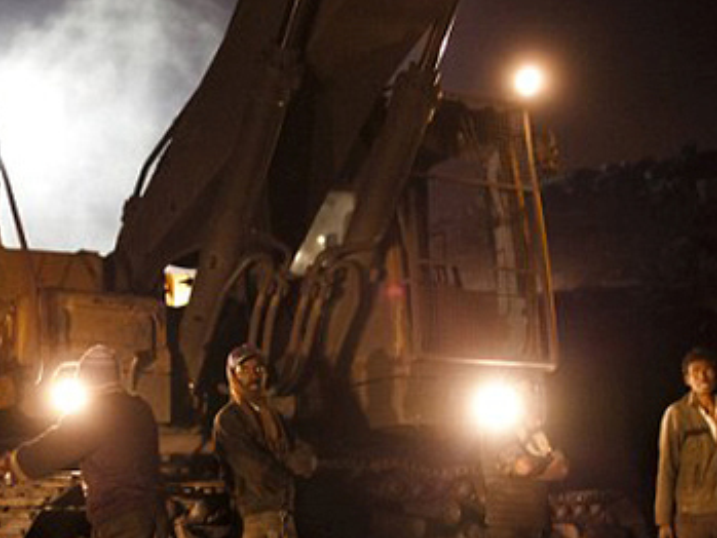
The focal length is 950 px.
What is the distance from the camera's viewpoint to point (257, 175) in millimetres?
7077

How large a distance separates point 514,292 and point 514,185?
0.95m

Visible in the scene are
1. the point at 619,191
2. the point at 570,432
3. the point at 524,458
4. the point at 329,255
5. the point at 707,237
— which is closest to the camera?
the point at 524,458

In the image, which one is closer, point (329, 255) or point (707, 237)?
point (329, 255)

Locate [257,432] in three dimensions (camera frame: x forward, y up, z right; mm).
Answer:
(5809, -1009, -619)

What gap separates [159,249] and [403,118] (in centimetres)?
230

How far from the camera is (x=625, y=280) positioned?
82.8ft

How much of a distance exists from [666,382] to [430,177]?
40.4 ft

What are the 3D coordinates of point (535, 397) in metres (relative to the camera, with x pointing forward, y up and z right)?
(8.28, -1.10, 1.47)

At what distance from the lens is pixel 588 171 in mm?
36671

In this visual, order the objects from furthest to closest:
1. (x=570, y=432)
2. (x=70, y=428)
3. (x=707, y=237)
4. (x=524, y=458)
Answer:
(x=707, y=237) → (x=570, y=432) → (x=524, y=458) → (x=70, y=428)

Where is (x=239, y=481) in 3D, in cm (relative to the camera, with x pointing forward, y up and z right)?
(572, -130, -72)

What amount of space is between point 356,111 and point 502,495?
306 centimetres

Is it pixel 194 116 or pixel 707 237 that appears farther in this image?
pixel 707 237

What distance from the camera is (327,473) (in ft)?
23.1

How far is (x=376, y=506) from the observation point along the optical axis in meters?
7.17

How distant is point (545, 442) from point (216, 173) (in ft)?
10.4

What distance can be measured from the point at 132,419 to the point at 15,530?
0.93 m

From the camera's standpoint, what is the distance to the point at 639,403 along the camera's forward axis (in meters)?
19.1

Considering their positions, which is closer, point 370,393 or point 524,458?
point 524,458

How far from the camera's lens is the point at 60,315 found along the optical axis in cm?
683

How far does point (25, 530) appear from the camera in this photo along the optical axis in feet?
16.5

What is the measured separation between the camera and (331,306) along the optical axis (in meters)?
7.99
